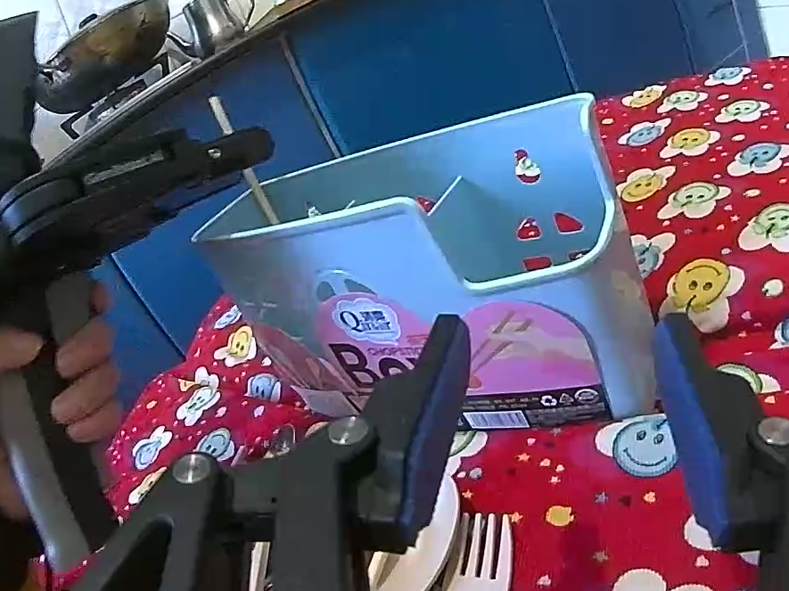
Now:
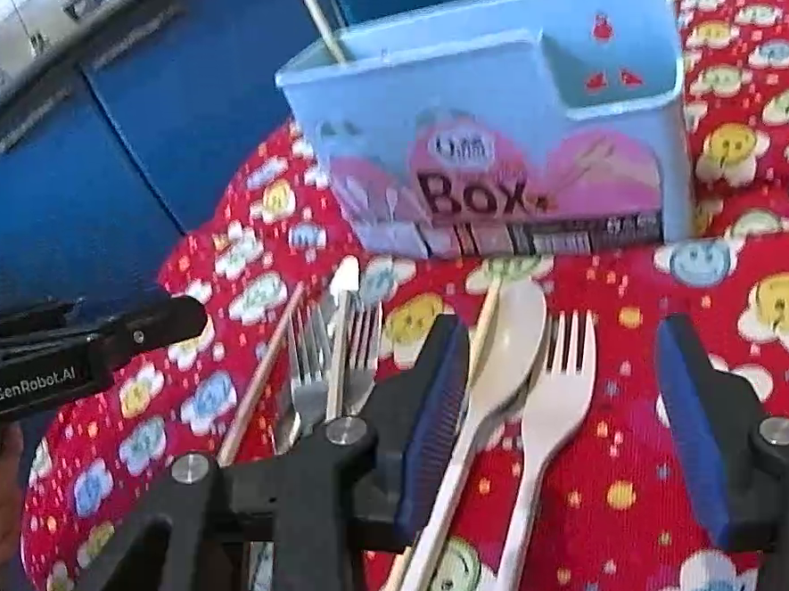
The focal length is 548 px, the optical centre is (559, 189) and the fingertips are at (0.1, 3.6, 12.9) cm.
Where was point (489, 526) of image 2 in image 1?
out of view
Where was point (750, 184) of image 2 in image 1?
[724, 331]
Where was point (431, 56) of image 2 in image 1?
[318, 226]
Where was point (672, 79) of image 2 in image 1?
[600, 229]
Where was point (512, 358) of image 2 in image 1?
[421, 562]
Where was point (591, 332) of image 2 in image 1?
[508, 536]
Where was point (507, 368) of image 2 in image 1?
[415, 573]
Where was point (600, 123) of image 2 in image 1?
[507, 294]
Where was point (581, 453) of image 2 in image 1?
out of view
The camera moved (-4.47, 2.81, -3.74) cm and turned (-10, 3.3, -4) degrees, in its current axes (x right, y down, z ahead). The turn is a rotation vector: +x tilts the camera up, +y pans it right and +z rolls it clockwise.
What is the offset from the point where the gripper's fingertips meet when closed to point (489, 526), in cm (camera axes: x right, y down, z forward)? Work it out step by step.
Match in image 1: out of view, so can't triangulate
Estimated depth ≈ 15.6 cm
Right of the camera ≈ -2.3 cm
Down from the camera ≈ 11.2 cm
Offset = (right, down, depth) - fingertips = (-2.3, 11.2, 15.6) - (0.1, 3.6, 12.9) = (-2.4, 7.6, 2.7) cm
Would closing now pinch that exact spot? no
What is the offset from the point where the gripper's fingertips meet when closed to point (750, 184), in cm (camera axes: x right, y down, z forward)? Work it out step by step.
Match in image 1: (724, 331)
Lens distortion: small
Without the rotation = (724, 331) rotated by (10, -3.3, 4) degrees = (679, 241)
Shift in x = 679 - 750 = -71 px
Pixels from centre = 679 - 559 = 120 px
Depth = (focal length × move right - pixels from centre × move ahead) / shift = (548 × (-4.47) - 120 × (-3.74)) / (-71) = (-2449.56 - (-448.8)) / (-71) = -2000.76 / (-71) = 28.2 cm
Right of the camera ≈ 10.3 cm
Down from the camera ≈ -0.3 cm
Offset = (right, down, depth) - fingertips = (10.3, -0.3, 28.2) - (0.1, 3.6, 12.9) = (10.2, -3.9, 15.3) cm
Would closing now pinch that exact spot? no
